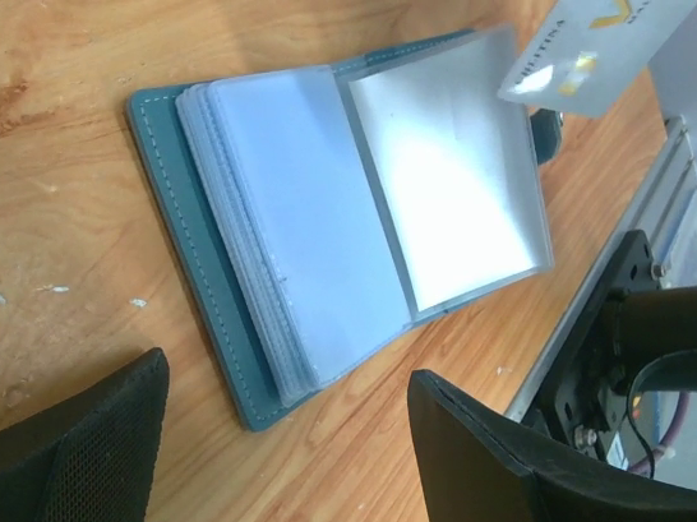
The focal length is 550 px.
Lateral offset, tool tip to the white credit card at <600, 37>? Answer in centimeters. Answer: 8.4 to the right
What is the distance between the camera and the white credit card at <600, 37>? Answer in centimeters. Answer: 14.9
